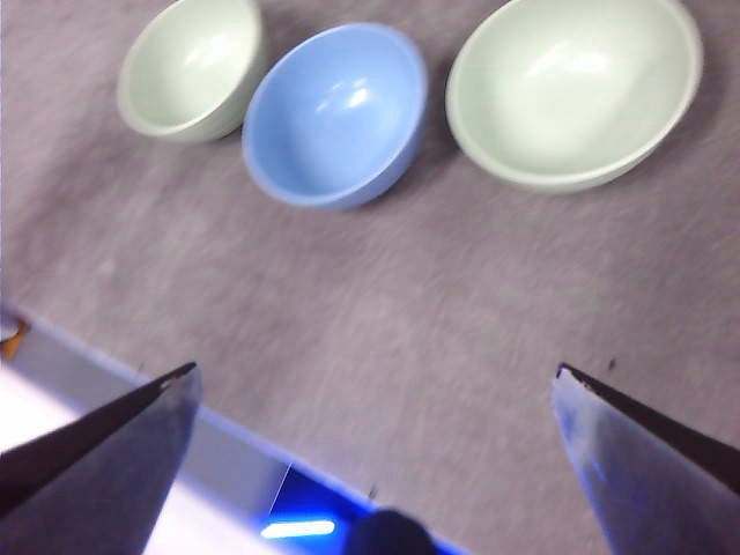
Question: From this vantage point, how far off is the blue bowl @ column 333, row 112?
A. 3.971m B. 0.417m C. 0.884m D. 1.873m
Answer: B

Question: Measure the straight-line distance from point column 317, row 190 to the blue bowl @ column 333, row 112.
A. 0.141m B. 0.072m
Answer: B

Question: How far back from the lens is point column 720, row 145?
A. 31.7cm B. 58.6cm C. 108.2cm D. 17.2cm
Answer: A

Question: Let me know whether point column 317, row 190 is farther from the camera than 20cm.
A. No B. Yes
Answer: B

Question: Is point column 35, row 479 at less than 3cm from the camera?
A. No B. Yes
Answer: A

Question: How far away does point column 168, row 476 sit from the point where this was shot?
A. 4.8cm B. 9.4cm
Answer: B

